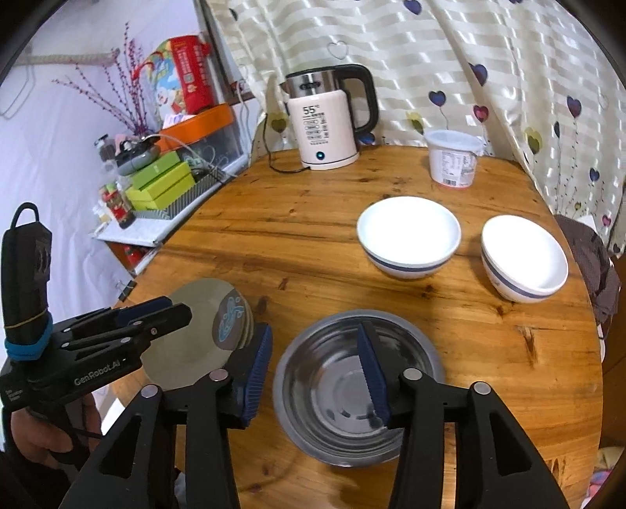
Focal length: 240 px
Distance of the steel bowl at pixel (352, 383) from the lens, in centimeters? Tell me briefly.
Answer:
Depth: 19.4 centimetres.
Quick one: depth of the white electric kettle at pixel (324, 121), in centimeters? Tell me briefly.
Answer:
Maybe 44.3 centimetres.
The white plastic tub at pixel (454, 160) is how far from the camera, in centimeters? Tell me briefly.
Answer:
Estimated at 33.0 centimetres.
